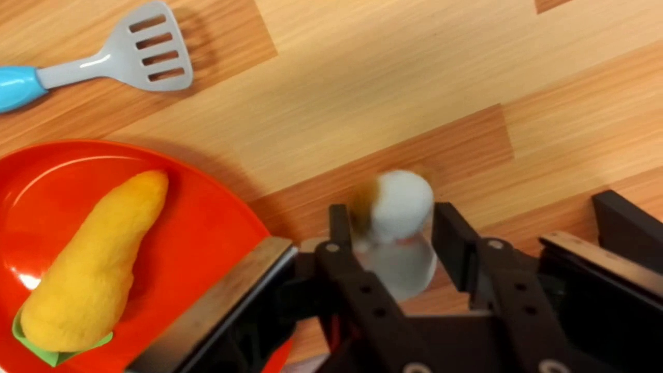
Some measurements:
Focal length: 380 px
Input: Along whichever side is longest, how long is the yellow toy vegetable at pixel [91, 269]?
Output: Roughly 4.1in at its longest.
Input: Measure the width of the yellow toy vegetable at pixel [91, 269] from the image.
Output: Probably around 1.4in.
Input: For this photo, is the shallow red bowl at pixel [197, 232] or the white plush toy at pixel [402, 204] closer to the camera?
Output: Looks like the white plush toy.
